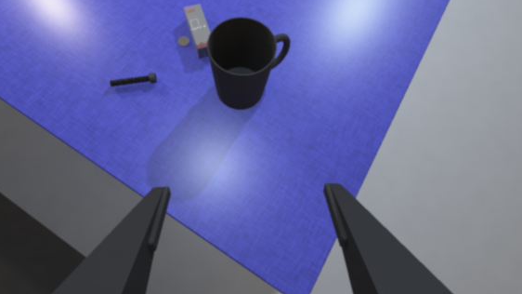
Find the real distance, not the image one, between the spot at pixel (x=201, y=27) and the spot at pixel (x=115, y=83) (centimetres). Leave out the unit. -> 15.1
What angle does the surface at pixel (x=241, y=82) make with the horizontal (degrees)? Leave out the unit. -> 88
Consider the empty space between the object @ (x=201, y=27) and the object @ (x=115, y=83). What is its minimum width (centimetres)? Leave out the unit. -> 7.0
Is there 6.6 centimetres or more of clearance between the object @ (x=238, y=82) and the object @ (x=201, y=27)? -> No.
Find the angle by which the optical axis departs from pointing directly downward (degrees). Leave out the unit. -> 18
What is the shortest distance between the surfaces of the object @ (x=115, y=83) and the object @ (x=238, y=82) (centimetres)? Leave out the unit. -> 8.8
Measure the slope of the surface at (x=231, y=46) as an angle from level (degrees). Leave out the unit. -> 87
